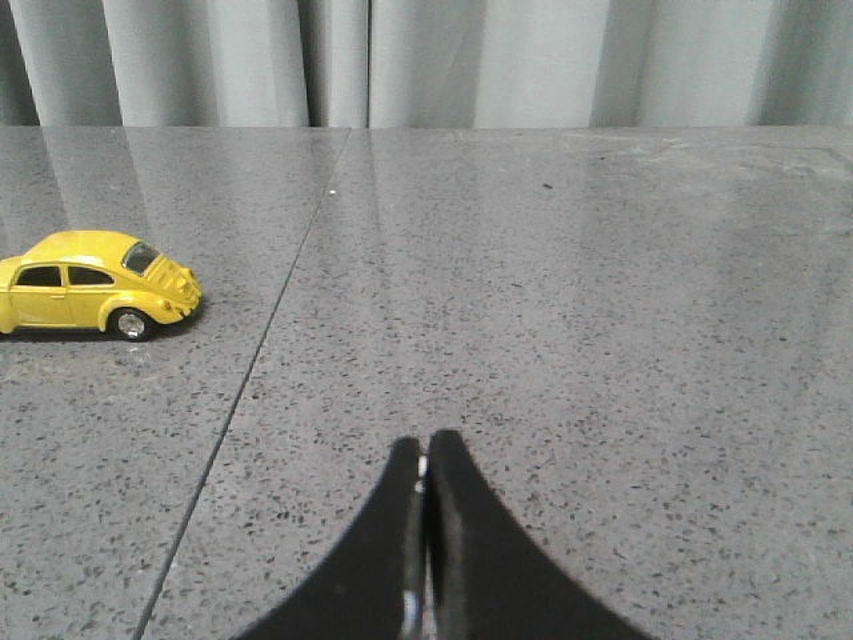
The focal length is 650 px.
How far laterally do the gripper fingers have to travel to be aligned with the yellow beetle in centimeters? About 14.6 cm to the left, I think.
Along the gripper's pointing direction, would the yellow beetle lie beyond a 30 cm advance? no
